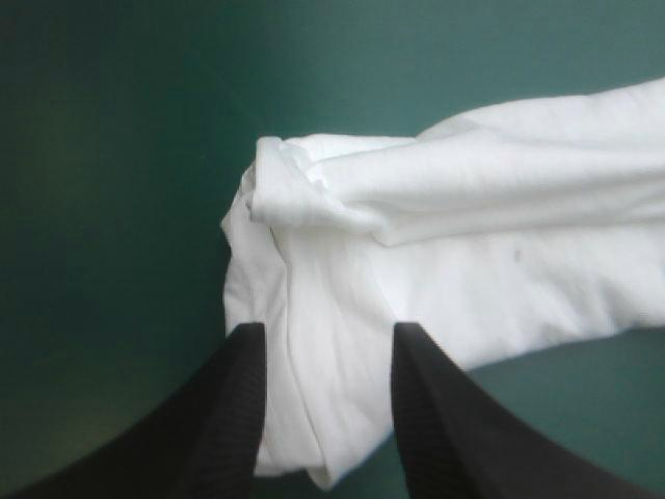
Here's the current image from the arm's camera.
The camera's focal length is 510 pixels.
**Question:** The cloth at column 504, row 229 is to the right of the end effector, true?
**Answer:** Yes

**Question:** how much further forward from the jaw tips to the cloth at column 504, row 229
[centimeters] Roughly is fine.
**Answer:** Something like 13 centimeters.

